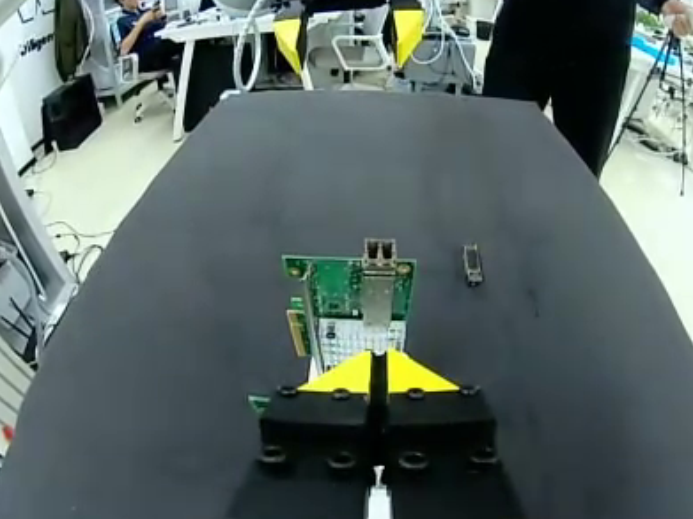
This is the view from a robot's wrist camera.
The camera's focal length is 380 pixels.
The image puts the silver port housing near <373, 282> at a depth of seventeen centimetres.
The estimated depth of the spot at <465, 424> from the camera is seven centimetres.
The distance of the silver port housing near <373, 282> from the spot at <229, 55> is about two hundred forty-three centimetres.
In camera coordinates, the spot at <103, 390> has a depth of twenty-eight centimetres.
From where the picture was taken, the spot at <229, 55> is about two hundred seven centimetres away.
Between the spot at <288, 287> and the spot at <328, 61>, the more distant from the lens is the spot at <328, 61>.
